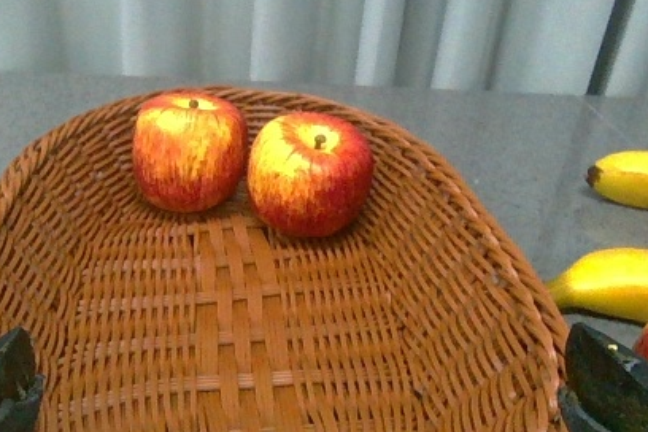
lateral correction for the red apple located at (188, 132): Left
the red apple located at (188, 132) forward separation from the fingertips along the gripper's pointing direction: 0.25 m
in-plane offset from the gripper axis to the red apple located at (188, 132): Left by 0.03 m, down by 0.08 m
